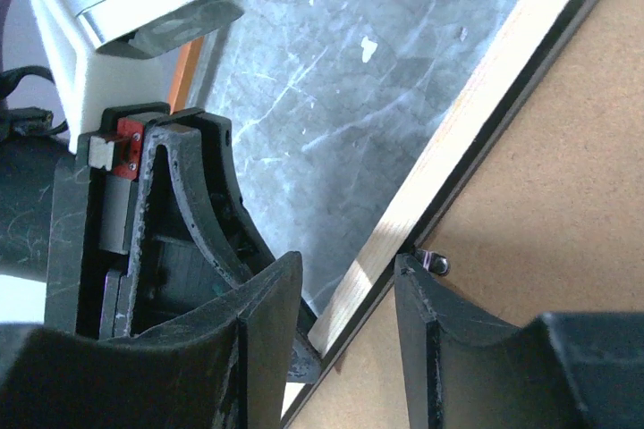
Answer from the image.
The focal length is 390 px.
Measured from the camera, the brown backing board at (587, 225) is 10.9 cm away.
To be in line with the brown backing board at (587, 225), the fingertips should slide 6.9 cm right.
